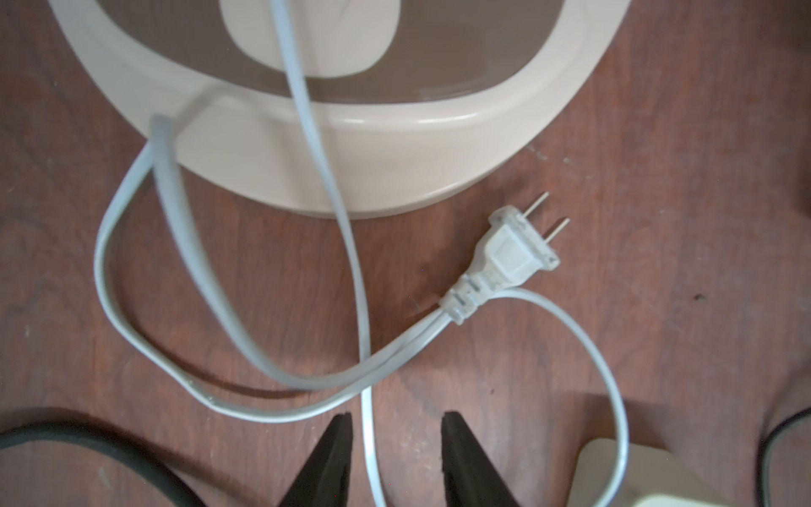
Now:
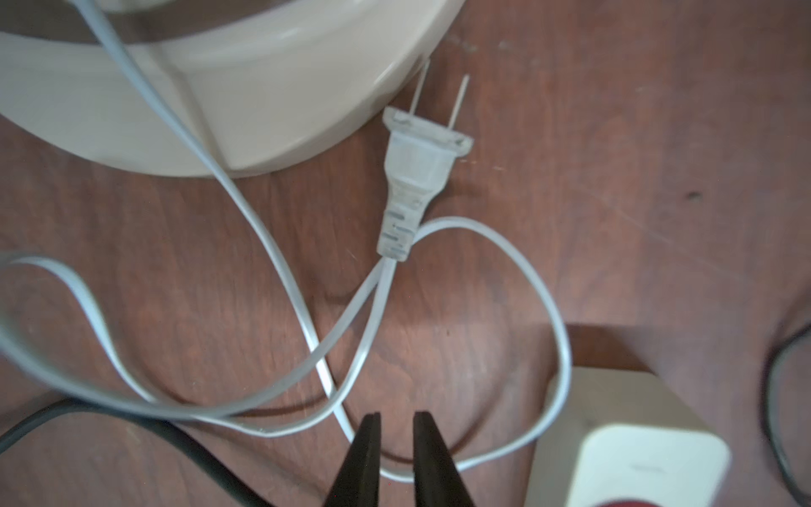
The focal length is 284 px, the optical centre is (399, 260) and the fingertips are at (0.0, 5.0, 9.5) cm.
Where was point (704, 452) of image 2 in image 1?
out of view
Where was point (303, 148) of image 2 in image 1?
[403, 205]
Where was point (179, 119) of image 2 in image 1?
[328, 167]
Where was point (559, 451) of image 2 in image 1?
out of view
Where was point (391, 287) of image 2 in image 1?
[439, 334]
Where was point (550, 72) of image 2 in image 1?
[598, 186]
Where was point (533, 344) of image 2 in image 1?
[568, 411]
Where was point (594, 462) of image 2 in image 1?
out of view
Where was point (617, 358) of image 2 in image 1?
[640, 432]
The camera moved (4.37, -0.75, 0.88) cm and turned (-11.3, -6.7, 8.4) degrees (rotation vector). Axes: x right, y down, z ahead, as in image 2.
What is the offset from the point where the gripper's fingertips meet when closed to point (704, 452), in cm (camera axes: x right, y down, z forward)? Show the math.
Match in image 1: out of view, so can't triangulate
Depth by eye ≈ 9.4 cm
Right of the camera ≈ 10.1 cm
Down from the camera ≈ 5.9 cm
Offset = (right, down, depth) - fingertips = (10.1, 5.9, 9.4) - (0.0, 5.0, 9.5) = (10.1, 0.9, -0.1) cm
Between the fingers? no
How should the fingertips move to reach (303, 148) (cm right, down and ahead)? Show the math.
Match in image 1: (403, 205)
Lens distortion: small
With the camera's turn undone = (403, 205) rotated by (11.3, 6.7, -8.4) degrees = (425, 141)
Parallax in x = 425 - 303 = 122 px
Pixels from centre = 425 - 399 = 26 px
Depth = (focal length · move right - pixels from centre · move ahead) / parallax = (284 · 4.37 - 26 · 0.88) / 122 = (1241.08 - 22.88) / 122 = 1218.2 / 122 = 10.0 cm
Right of the camera ≈ -3.4 cm
Down from the camera ≈ -3.7 cm
Offset = (right, down, depth) - fingertips = (-3.4, -3.7, 10.0) - (0.0, 5.0, 9.5) = (-3.4, -8.7, 0.5) cm
Between the fingers? no
